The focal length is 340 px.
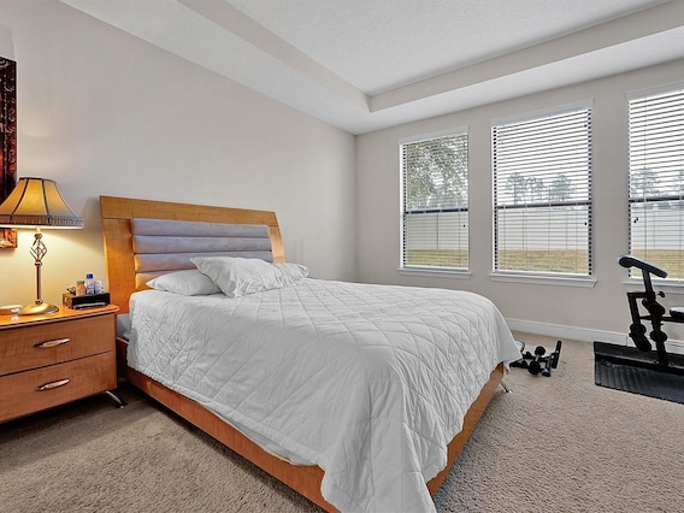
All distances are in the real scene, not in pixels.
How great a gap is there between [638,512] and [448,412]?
80 centimetres

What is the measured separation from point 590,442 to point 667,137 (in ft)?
9.81

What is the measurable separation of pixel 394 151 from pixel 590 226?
2471mm

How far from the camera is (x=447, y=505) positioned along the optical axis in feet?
4.53

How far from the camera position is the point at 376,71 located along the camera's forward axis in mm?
3638

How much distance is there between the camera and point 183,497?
1384mm

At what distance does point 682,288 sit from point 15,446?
197 inches

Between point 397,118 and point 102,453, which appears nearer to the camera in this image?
point 102,453

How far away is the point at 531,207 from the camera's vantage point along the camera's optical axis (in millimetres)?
3947

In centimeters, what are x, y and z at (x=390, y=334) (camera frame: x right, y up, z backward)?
(19, -31, -137)

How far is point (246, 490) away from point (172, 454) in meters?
0.50

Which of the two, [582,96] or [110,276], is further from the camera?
[582,96]

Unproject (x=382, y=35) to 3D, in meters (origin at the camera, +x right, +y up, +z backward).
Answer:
(0.34, 1.91, -2.99)

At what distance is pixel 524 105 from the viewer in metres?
3.89

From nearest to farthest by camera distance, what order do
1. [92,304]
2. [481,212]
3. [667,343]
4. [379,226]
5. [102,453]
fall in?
[102,453]
[92,304]
[667,343]
[481,212]
[379,226]

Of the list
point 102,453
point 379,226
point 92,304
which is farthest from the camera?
point 379,226

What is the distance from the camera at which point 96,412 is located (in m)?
2.06

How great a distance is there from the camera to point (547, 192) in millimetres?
3858

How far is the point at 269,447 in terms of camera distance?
1390 mm

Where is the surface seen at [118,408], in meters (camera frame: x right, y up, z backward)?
(-1.41, -0.96, -2.11)

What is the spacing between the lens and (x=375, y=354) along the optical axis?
1.18m

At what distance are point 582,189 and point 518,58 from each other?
1.48 metres

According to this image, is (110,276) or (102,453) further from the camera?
(110,276)
